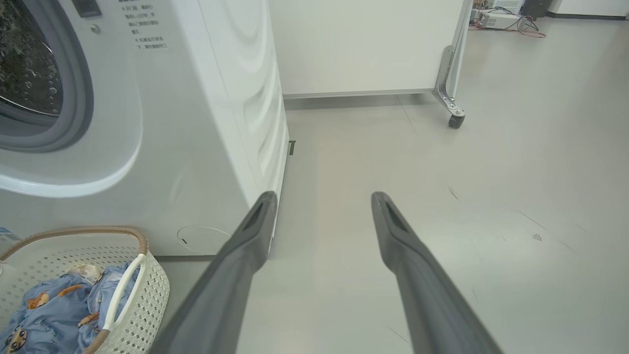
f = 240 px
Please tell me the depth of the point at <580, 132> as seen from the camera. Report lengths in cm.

74.4cm

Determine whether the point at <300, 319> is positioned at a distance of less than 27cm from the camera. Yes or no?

no

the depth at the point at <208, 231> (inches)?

16.8in

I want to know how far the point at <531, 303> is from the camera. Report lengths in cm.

40.8cm

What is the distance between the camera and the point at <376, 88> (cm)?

87.5cm

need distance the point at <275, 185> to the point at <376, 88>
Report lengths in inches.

22.3in

